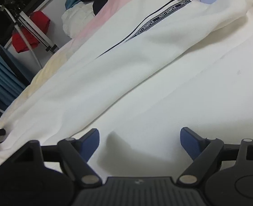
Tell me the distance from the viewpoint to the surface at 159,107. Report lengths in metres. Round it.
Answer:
roughly 0.19 m
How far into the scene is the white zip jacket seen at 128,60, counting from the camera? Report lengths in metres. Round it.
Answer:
roughly 0.22 m
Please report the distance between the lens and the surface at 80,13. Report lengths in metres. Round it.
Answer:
roughly 0.97 m
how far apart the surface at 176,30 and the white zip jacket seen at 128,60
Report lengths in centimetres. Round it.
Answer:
roughly 8 cm
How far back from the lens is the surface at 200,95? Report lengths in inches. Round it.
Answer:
roughly 7 in
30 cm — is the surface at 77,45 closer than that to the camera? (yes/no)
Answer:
no
